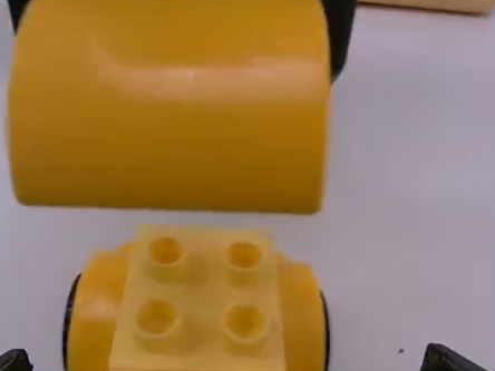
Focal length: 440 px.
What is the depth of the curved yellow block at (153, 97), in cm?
4.6
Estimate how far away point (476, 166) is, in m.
0.202
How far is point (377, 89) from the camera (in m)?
0.254
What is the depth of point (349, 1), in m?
0.058
